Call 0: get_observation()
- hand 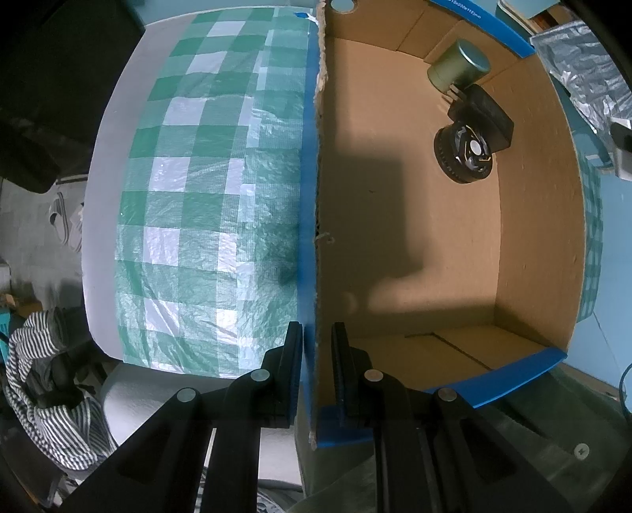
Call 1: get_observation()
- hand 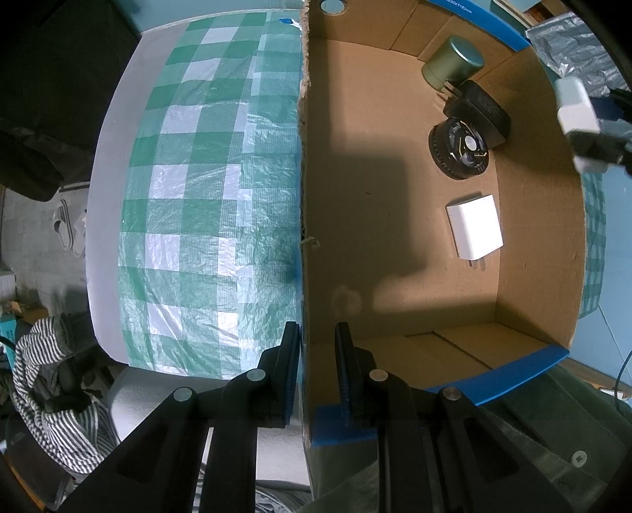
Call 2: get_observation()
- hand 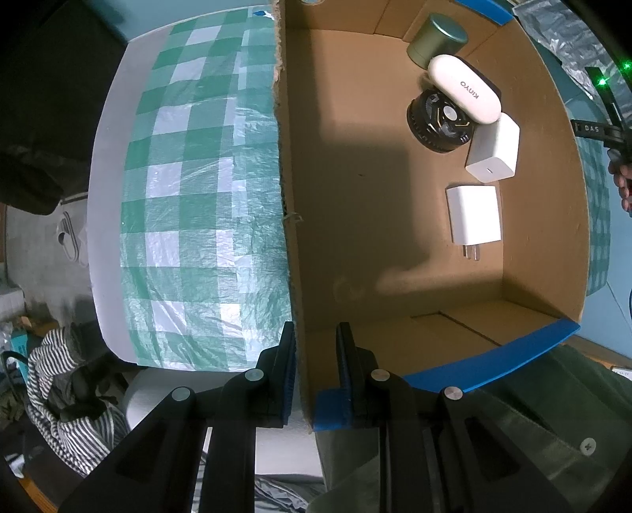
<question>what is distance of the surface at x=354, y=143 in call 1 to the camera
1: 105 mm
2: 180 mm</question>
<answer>2</answer>
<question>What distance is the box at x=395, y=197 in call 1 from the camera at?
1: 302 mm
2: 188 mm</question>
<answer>2</answer>
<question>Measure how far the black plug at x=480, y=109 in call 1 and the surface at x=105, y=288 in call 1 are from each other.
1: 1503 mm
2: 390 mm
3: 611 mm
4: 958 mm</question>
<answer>2</answer>
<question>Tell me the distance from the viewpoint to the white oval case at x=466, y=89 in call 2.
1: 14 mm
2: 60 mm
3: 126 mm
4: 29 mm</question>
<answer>3</answer>
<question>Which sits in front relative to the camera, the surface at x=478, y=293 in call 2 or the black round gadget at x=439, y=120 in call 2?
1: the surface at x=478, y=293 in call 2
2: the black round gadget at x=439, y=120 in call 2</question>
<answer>2</answer>
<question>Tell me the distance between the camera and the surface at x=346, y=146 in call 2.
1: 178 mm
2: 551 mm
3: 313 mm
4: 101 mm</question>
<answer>1</answer>
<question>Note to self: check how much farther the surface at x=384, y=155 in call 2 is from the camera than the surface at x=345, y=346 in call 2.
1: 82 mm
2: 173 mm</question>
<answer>1</answer>
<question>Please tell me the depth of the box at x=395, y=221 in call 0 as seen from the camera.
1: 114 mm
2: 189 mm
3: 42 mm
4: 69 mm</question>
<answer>2</answer>
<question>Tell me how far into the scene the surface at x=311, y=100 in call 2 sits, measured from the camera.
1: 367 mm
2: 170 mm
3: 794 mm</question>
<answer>2</answer>
